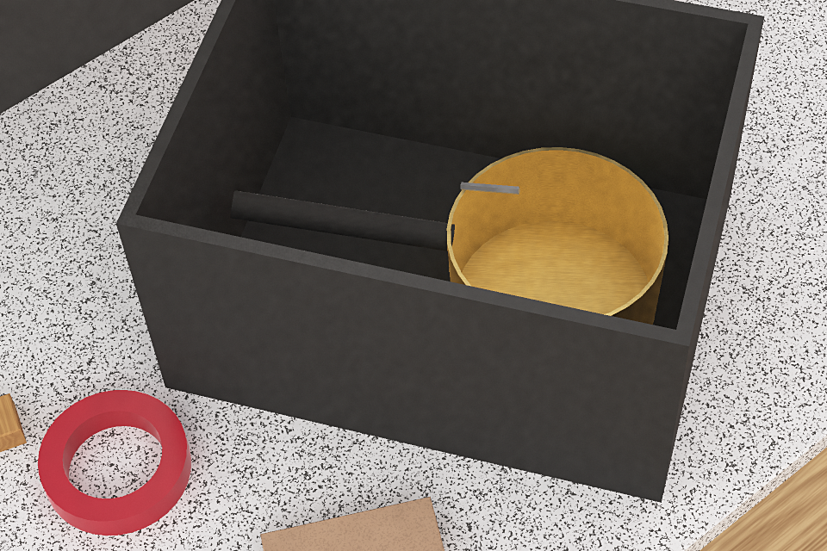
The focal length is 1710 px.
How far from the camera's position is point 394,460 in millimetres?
1321

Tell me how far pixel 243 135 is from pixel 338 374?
9.40 inches

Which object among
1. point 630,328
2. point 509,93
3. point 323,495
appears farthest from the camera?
point 509,93

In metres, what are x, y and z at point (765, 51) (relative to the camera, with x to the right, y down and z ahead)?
(0.317, -0.202, 1.545)

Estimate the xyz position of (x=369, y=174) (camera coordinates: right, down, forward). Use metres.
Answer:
(-0.038, -0.087, 1.478)

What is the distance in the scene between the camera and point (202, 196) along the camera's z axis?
4.337ft

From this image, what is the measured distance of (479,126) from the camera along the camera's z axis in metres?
1.46

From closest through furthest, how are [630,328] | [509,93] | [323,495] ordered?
[630,328] → [323,495] → [509,93]

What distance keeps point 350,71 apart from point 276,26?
0.242 ft

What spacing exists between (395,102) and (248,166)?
139 mm

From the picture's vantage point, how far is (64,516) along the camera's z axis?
1.29m

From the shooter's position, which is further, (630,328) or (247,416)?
(247,416)

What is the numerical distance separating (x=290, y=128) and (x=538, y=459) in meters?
0.40

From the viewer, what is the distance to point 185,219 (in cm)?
129.5

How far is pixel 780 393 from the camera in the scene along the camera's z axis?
134.2 cm

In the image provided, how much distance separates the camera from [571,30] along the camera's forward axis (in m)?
1.33

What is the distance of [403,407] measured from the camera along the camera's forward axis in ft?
4.21

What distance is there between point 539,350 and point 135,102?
54.2cm

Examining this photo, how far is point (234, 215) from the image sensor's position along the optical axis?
1313mm

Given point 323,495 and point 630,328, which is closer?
point 630,328

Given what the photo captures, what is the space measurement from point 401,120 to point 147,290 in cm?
32.8

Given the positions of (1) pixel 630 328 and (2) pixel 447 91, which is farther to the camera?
(2) pixel 447 91

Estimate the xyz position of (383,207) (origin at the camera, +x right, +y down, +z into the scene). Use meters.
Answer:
(-0.025, -0.057, 1.456)
